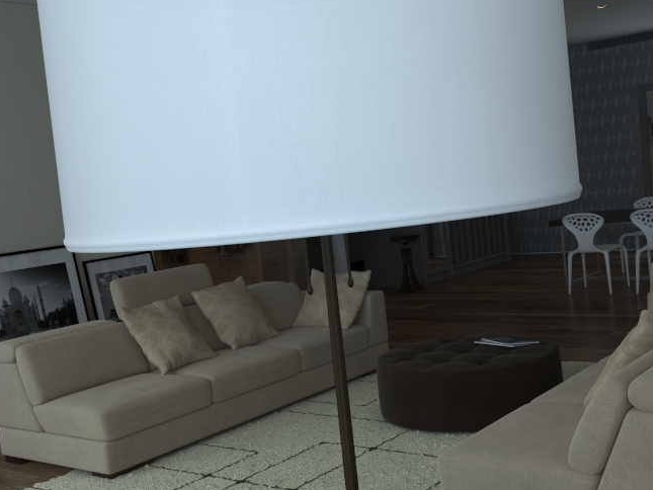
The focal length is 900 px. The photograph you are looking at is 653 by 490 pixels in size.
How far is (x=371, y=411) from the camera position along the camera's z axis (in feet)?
17.7

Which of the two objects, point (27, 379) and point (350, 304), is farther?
point (350, 304)

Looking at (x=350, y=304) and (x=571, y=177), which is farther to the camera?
(x=350, y=304)

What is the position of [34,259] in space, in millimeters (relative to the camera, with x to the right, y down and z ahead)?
(-2190, 110, 6755)

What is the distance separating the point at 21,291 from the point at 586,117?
29.3ft

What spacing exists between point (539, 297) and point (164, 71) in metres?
8.70

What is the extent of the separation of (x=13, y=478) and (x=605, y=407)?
3333 mm

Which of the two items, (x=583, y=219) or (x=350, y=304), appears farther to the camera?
(x=583, y=219)

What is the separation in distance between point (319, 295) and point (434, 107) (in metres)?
5.56

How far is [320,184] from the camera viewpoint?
0.90m

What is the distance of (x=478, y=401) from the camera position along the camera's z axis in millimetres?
4689

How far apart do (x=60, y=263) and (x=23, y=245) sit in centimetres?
32

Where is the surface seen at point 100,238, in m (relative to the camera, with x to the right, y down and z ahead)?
(-0.26, -0.01, 1.02)

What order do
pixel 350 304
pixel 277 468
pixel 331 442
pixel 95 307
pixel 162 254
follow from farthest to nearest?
1. pixel 162 254
2. pixel 95 307
3. pixel 350 304
4. pixel 331 442
5. pixel 277 468

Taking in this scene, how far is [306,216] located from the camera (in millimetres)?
907

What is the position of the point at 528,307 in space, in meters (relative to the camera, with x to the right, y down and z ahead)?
(1.96, 0.60, 8.70)

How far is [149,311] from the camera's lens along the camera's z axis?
217 inches

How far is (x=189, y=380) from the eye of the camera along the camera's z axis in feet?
16.7

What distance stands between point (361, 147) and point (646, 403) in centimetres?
222

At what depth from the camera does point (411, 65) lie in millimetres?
914

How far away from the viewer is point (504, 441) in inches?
131

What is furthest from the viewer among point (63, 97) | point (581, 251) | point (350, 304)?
point (581, 251)

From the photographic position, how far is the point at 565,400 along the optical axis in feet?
12.6
